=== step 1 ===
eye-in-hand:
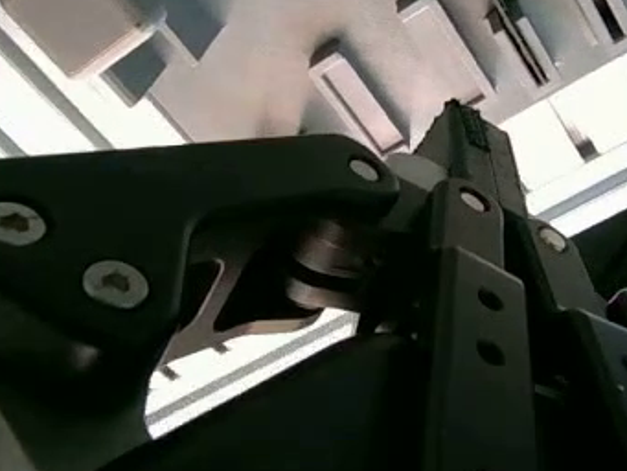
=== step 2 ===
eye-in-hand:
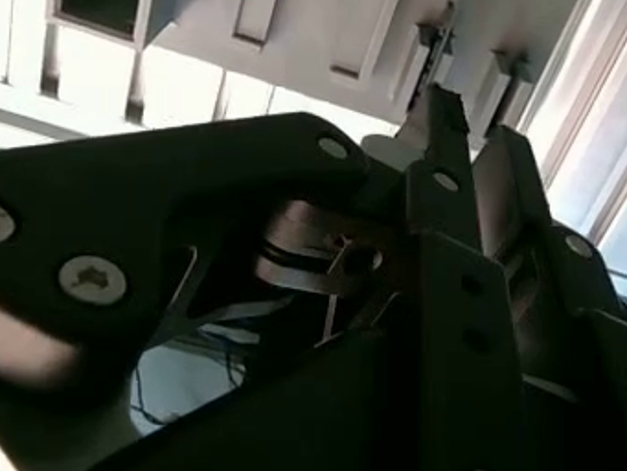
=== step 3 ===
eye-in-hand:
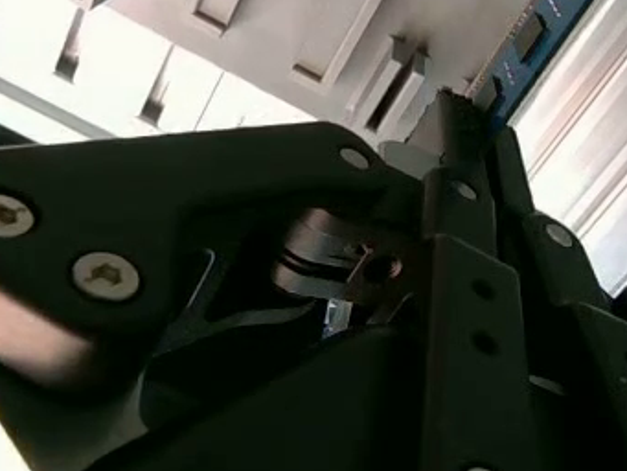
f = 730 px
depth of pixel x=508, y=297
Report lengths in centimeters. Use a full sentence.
Pixel x=508, y=297 appears at a camera distance of 9.6 centimeters.
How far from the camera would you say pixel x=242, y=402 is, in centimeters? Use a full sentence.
Looking through the camera, pixel x=242, y=402 is about 7.5 centimeters away.
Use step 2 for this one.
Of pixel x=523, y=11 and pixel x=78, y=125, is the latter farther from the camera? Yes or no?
Yes
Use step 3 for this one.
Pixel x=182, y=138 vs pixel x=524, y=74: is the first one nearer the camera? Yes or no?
Yes
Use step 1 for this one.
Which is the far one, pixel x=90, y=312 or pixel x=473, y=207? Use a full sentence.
In terms of distance to the camera, between pixel x=90, y=312 and pixel x=473, y=207 the larger belongs to pixel x=473, y=207.
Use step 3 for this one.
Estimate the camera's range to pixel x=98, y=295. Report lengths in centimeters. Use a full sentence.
The picture puts pixel x=98, y=295 at a depth of 7.7 centimeters.
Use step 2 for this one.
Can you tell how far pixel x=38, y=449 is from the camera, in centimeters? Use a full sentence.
The z-distance from the camera to pixel x=38, y=449 is 7.4 centimeters.
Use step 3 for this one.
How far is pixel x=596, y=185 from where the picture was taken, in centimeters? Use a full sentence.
Along the camera's viewing axis, pixel x=596, y=185 is 31.8 centimeters out.
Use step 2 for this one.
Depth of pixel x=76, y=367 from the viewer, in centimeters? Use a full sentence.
Along the camera's viewing axis, pixel x=76, y=367 is 7.4 centimeters out.
